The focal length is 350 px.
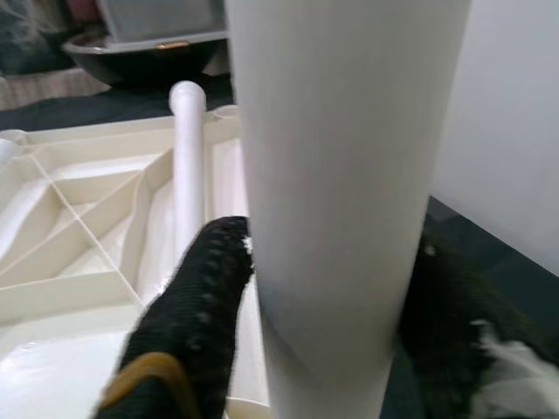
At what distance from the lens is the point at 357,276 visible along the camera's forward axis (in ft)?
0.205

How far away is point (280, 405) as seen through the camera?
0.092 metres

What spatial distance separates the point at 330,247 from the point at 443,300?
0.079ft

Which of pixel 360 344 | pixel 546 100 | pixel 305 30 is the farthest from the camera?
pixel 546 100

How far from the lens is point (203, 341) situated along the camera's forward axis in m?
0.059

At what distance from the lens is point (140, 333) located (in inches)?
2.37

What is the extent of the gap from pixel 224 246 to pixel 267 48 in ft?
0.134

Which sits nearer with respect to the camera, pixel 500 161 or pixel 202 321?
pixel 202 321

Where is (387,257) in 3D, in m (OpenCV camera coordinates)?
(0.019, 0.009, 0.062)

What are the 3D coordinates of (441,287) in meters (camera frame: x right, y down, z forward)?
(0.030, 0.015, 0.066)

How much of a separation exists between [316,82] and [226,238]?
0.040m

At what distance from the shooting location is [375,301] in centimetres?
6.7

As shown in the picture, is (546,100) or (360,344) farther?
(546,100)

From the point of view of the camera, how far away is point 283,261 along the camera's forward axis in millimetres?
66

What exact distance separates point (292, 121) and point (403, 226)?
0.026 m

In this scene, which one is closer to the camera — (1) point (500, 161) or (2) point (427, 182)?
(2) point (427, 182)

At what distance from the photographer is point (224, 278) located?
68mm

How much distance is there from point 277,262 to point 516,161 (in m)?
0.391

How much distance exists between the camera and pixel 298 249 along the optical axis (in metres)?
0.062

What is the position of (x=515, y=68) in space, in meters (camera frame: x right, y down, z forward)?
(0.228, -0.135, 0.337)

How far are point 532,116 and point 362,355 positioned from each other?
0.366m

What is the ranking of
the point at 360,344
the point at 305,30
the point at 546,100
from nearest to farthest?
the point at 305,30 < the point at 360,344 < the point at 546,100

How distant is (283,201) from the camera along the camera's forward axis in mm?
59
